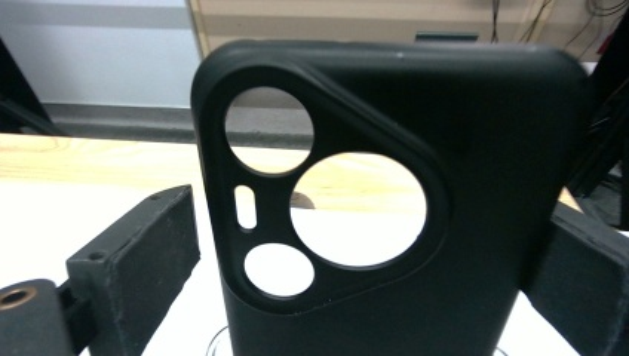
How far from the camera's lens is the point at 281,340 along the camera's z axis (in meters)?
0.083

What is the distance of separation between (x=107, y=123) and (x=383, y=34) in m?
1.263

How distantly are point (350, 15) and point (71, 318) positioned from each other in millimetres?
1219

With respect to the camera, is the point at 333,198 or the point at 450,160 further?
the point at 333,198

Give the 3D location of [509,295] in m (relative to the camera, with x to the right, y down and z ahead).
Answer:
(0.046, 0.028, 0.074)

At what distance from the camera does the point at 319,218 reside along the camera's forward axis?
0.792 feet

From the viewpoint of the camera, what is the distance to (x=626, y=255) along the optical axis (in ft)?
0.194

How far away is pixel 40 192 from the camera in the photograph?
0.265 m

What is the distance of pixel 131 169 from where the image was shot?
1.024 feet

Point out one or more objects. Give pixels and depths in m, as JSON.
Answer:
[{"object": "black phone case", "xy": [475, 184], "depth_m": 0.063}]

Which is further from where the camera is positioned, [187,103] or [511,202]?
[187,103]

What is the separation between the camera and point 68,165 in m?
0.320

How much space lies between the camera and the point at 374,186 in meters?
0.271

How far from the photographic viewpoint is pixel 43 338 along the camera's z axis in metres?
0.048

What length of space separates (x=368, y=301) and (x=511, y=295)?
0.108 ft

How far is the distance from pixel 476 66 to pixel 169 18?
1.350 metres

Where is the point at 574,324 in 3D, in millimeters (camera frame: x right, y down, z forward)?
(54, 30, 66)

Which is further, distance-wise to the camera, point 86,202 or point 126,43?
point 126,43
